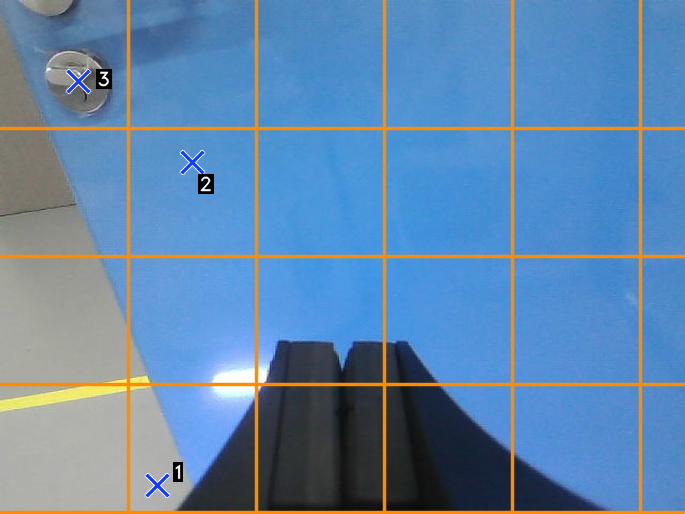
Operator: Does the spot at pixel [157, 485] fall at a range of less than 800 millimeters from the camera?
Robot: no
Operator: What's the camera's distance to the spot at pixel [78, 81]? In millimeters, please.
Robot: 426
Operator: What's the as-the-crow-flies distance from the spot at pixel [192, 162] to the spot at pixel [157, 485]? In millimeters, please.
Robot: 1054
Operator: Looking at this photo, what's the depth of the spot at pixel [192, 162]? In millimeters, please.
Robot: 473
